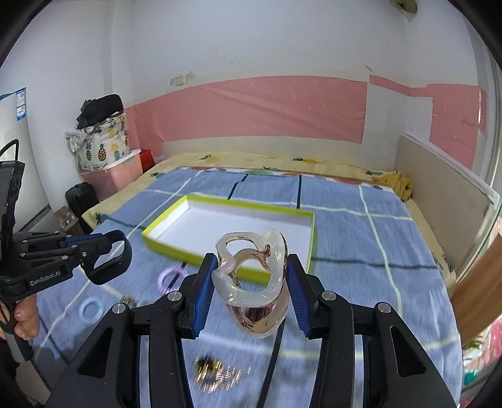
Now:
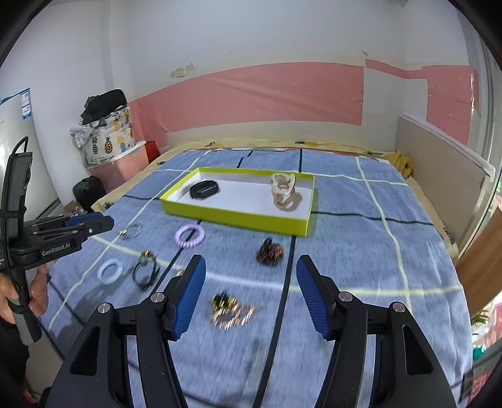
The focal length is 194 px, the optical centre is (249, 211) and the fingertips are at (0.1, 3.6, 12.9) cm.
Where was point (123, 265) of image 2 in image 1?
[104, 305]
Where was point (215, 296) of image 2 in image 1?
[198, 358]
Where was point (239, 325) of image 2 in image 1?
[223, 389]
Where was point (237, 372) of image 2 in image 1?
out of view
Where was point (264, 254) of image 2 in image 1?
[253, 313]
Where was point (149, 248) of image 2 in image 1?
[131, 288]
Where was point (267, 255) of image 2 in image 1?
[256, 314]
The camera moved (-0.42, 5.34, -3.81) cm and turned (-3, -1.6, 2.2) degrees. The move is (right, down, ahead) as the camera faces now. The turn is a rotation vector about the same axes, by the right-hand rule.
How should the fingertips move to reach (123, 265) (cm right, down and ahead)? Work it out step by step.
Same point in image 1: (104, 305)
Lens distortion: too large to triangulate
Depth by eye ~ 25.7 cm
Right of the camera ~ -20.5 cm
Down from the camera ~ 8.8 cm
From the fingertips = (right, down, depth) - fingertips = (-20.5, 8.8, 25.7) - (0.1, 3.6, 12.9) = (-20.6, 5.2, 12.8) cm
Between the fingers? no
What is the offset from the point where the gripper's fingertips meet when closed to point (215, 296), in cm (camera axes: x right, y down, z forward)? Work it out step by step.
Same point in image 1: (198, 358)
Lens distortion: too large to triangulate
Depth by eye ~ 20.6 cm
Right of the camera ~ -4.0 cm
Down from the camera ~ 9.9 cm
From the fingertips = (right, down, depth) - fingertips = (-4.0, 9.9, 20.6) - (0.1, 3.6, 12.9) = (-4.1, 6.3, 7.7) cm
Between the fingers? no
